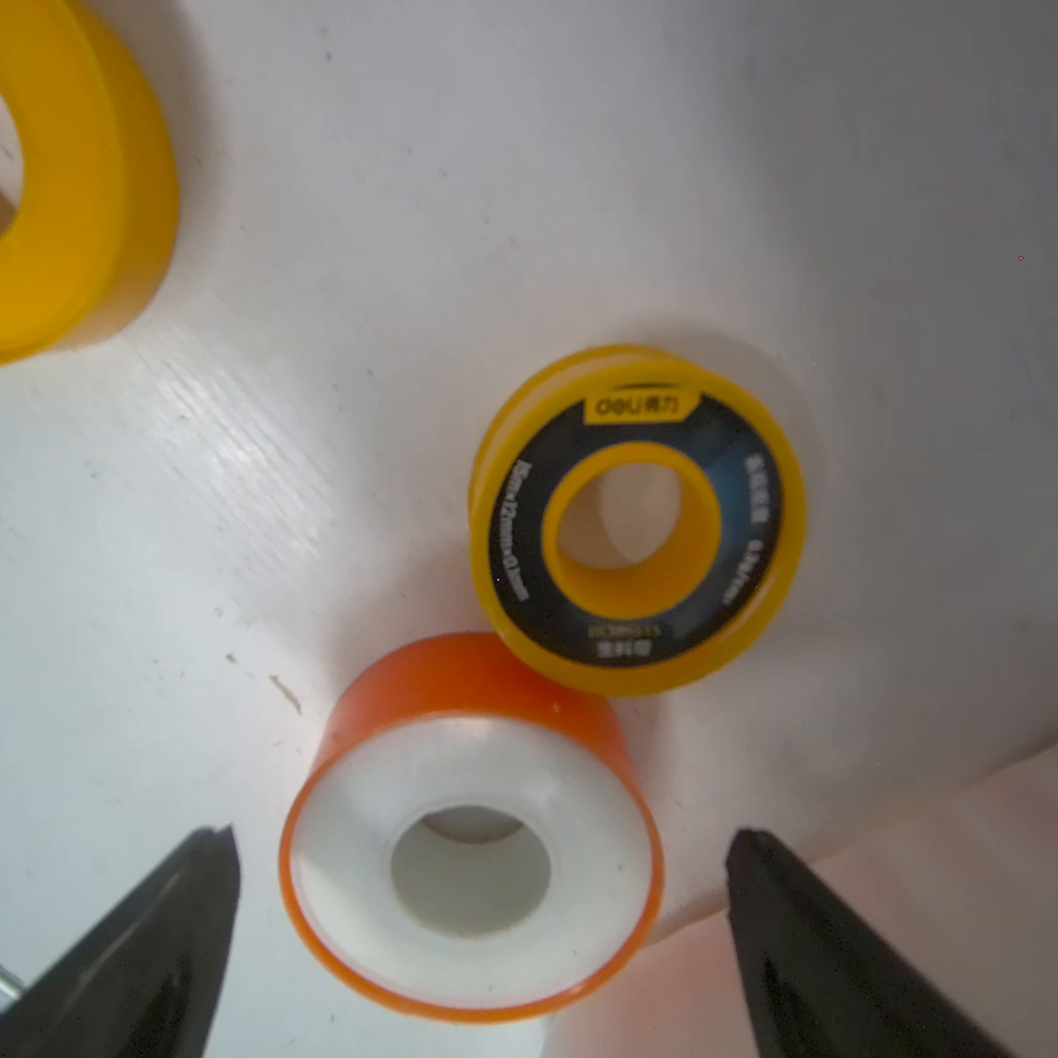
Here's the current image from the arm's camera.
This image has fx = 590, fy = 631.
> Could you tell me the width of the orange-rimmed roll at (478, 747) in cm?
7.1
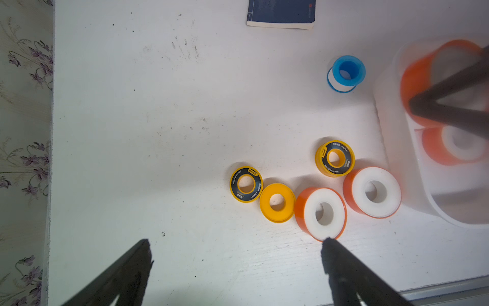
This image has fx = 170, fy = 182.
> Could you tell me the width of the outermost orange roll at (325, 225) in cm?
7.6
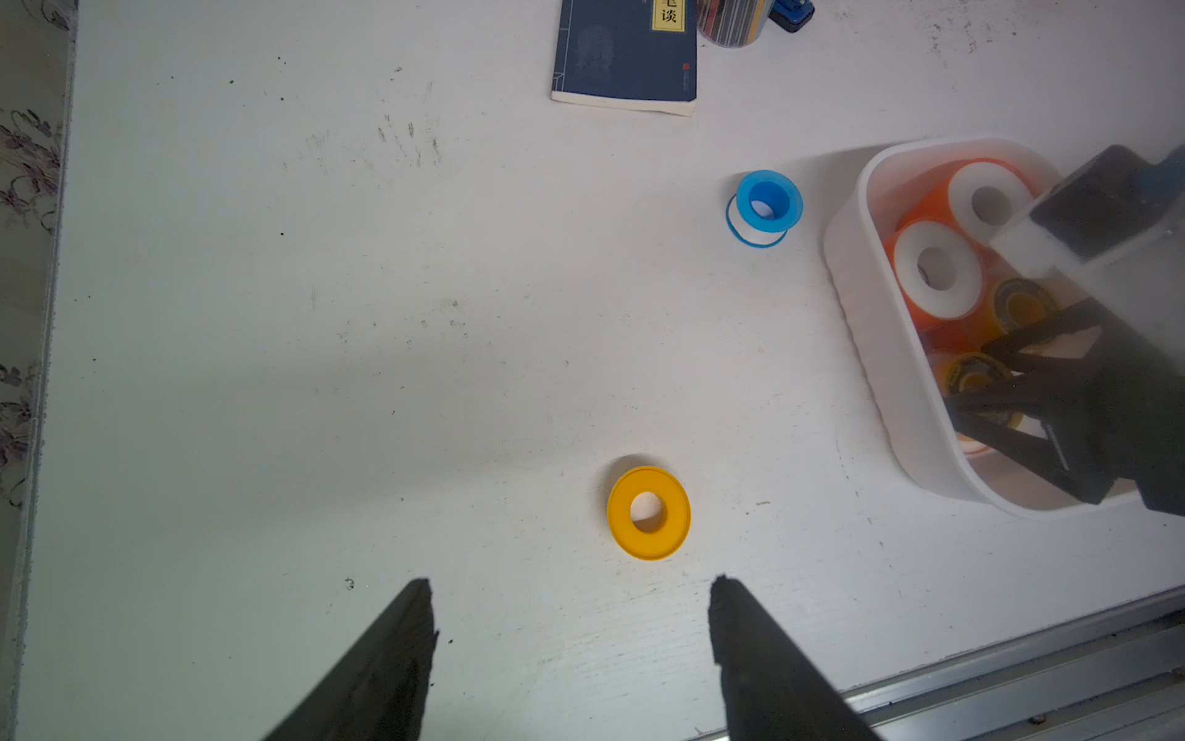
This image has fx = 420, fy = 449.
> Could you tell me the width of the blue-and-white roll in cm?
5.0
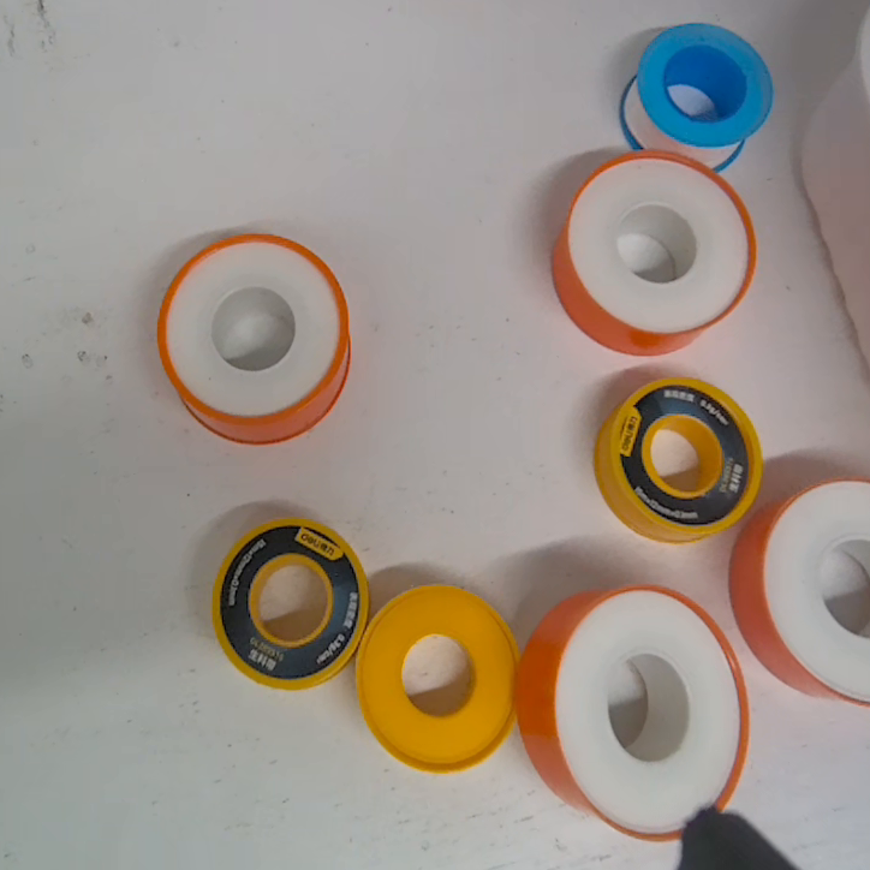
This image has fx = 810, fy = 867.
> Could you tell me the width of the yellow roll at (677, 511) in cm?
5.9
